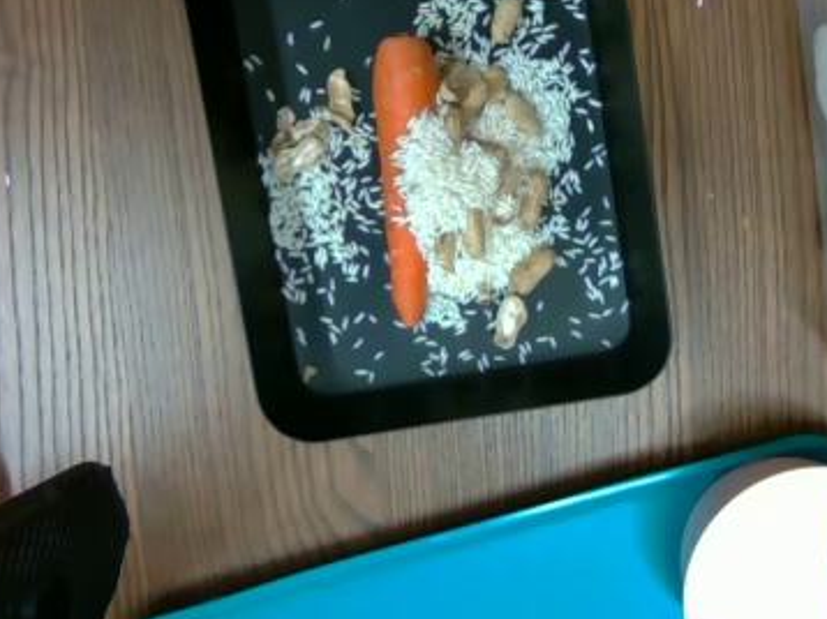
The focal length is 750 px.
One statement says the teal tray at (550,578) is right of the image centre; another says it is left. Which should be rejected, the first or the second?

the second

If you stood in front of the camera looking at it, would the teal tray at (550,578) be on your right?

no

